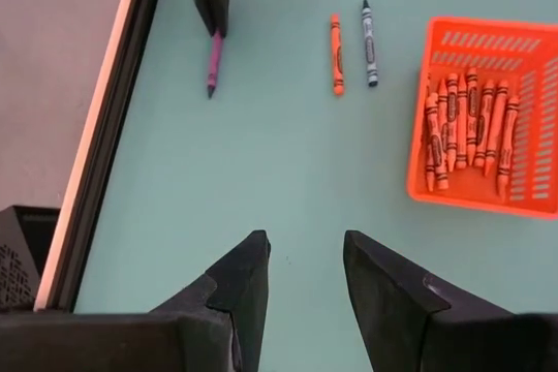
If you cut the photo vertically between the purple crayon seen at (217, 41) and the orange crayon seen at (502, 88), would the orange crayon seen at (502, 88) be on the right-hand piece?
=> yes
Interpolating halfway from the purple crayon seen at (217, 41) toward the orange crayon seen at (502, 88), is the new point to the left or right of where you started?
=> right
